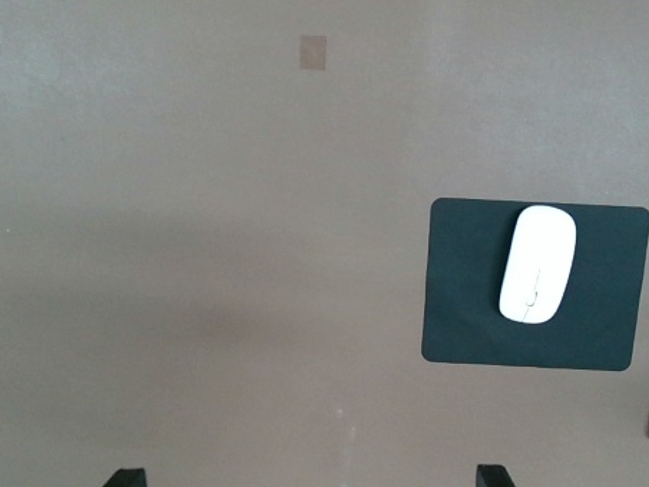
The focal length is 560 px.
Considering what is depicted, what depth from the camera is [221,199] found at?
21.30 inches

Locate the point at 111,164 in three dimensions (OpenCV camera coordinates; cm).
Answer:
(-20.4, -7.6, 54.5)

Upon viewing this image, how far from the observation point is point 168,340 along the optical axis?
1.858ft

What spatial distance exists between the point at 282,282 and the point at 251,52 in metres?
0.22

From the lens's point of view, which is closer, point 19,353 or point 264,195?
point 264,195

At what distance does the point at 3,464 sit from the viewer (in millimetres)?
602

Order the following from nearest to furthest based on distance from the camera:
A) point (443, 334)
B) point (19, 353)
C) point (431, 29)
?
point (431, 29)
point (443, 334)
point (19, 353)

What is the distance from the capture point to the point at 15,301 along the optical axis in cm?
57.3

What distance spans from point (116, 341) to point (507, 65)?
46.5cm

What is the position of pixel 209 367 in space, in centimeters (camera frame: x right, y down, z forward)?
(-11.6, 12.7, 56.7)

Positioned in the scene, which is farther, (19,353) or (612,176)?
(19,353)

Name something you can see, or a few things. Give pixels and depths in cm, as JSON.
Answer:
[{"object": "mouse", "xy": [539, 265], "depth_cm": 50.9}]

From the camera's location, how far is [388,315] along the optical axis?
0.54 meters

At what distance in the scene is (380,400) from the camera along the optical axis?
558 millimetres

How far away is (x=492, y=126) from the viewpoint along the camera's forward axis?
1.677 feet

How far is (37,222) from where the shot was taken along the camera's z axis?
559 millimetres

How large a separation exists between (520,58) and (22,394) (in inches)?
23.61

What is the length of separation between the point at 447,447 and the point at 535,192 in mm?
272
